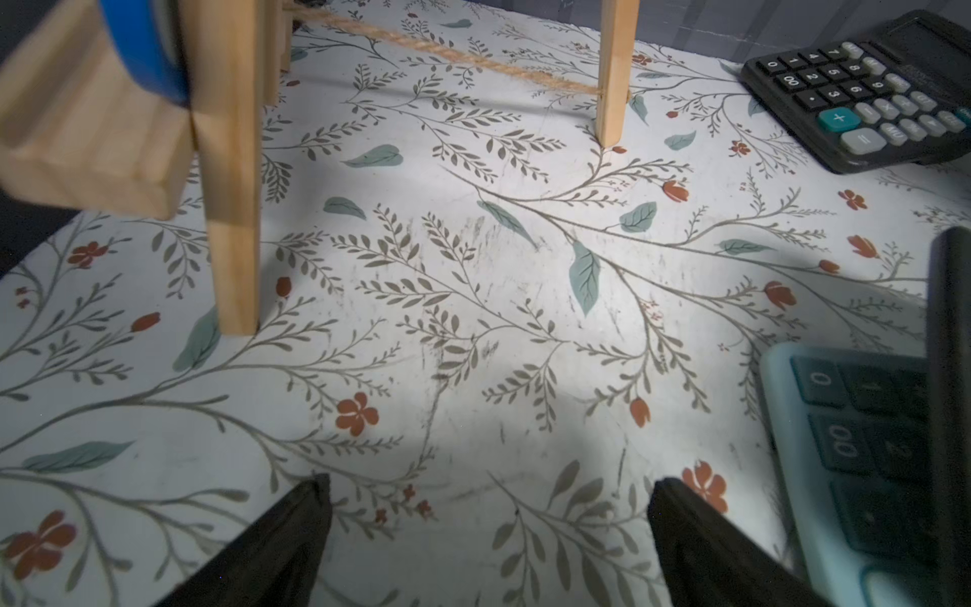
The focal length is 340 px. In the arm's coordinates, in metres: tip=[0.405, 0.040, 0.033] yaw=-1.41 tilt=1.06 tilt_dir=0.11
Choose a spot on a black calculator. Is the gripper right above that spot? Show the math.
Black calculator: pixel (871, 97)
Going straight down, the gripper lands at: (480, 504)
Gap right in the image ≈ 0.268 m
Gap up in the image ≈ 0.227 m
Image right, in the arm's axes = (cos(yaw), sin(yaw)) = (cos(-1.41), sin(-1.41)) = (0.160, -0.987)
Image up, in the arm's axes = (-sin(yaw), cos(yaw)) = (0.987, 0.160)
Move = gap right * image right + gap up * image up = 0.268 * (0.160, -0.987) + 0.227 * (0.987, 0.160) = (0.267, -0.228) m
Target = tip + move = (0.405, 0.040) + (0.267, -0.228) = (0.672, -0.188) m
Length of the move = sqrt(0.267^2 + (-0.228)^2) = 0.351 m
Lined up (within 0.02 m)? 0.351 >= 0.02, so no
